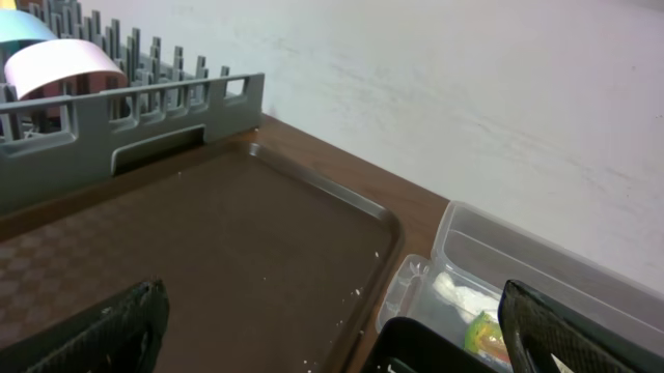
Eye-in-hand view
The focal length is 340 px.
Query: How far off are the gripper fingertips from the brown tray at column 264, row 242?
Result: 280 mm
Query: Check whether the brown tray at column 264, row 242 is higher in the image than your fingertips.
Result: yes
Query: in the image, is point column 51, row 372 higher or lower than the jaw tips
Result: lower
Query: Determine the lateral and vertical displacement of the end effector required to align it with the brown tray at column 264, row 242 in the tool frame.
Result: left: 72 mm; down: 137 mm
